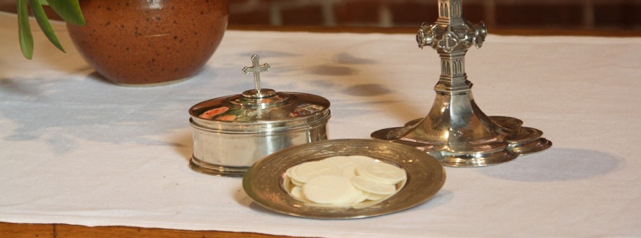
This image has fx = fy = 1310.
How far does the round metal box extend at its longest? A rough figure will do. -> 101 millimeters end to end.
How long is it, the scalloped metal base at (474, 149)? A rough figure will do. -> Probably 133 millimeters.
Please report the distance between the lens and the scalloped metal base at (474, 149). A rough figure will do. -> Somewhere near 955 millimeters.
How distant is the scalloped metal base at (474, 149) from the round metal box at (254, 128)? A rough figure will do. -> 163 millimeters
Guess how far the round metal box is from the lens. A rough figure will do. -> The round metal box sits about 930 millimeters away.
